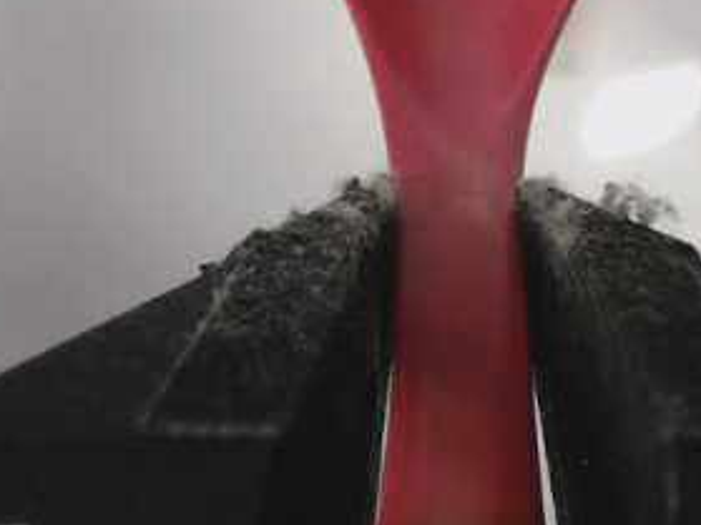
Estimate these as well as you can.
Tell me the distance from the camera to the spot at (x=247, y=149). Use cm. A rough figure will do. Answer in JSON.
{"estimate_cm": 25}
Tell me the distance from the camera to the spot at (x=636, y=182). Use cm. A rough figure will do. Answer in JSON.
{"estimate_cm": 23}
Tell me the distance from the camera to the spot at (x=566, y=131). Use cm. A rough figure will do. Answer in JSON.
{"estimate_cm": 24}
Tell me the distance from the camera to the spot at (x=13, y=290). Use cm. A rough figure will do. Answer in JSON.
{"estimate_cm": 23}
Tell me the distance from the camera to the spot at (x=129, y=159). Use cm. A rough figure will do. Answer in JSON.
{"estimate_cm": 25}
Tell me the distance from the camera to the spot at (x=18, y=121). Use cm. A rough figure will do. Answer in JSON.
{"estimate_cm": 24}
the depth at the spot at (x=144, y=156)? Use cm. A rough figure will do. Answer in JSON.
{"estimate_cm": 25}
Estimate the real-world distance between the spot at (x=247, y=149) and the spot at (x=636, y=182). Use cm. A rough figure will do. Answer in JSON.
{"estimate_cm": 6}
